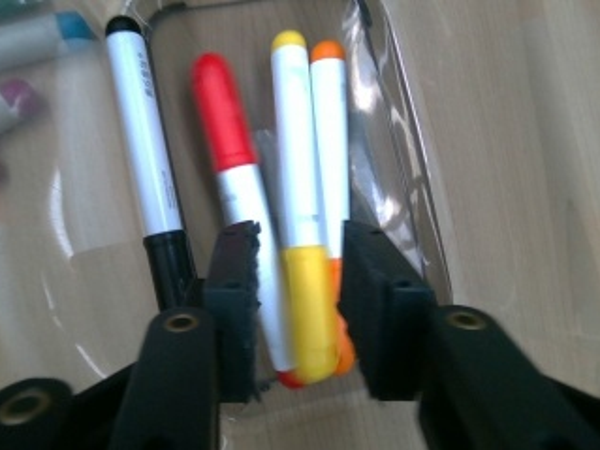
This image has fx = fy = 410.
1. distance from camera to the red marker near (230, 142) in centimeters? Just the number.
16
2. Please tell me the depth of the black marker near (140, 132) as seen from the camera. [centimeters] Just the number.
16
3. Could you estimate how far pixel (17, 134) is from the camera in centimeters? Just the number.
16
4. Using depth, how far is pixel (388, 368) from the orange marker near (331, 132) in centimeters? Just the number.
11
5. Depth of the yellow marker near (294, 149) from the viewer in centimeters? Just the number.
16
